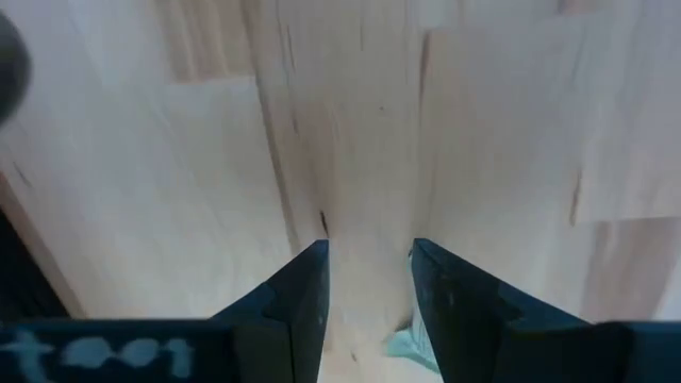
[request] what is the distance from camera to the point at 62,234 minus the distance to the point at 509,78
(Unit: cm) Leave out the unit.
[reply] 3.0
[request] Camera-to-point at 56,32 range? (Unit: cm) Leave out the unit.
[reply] 8.9
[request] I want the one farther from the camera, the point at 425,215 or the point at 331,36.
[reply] point at 425,215
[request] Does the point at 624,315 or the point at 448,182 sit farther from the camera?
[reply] point at 624,315
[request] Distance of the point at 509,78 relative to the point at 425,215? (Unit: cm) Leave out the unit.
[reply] 4.6
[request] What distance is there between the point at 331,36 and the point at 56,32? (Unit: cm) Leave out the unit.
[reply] 7.2
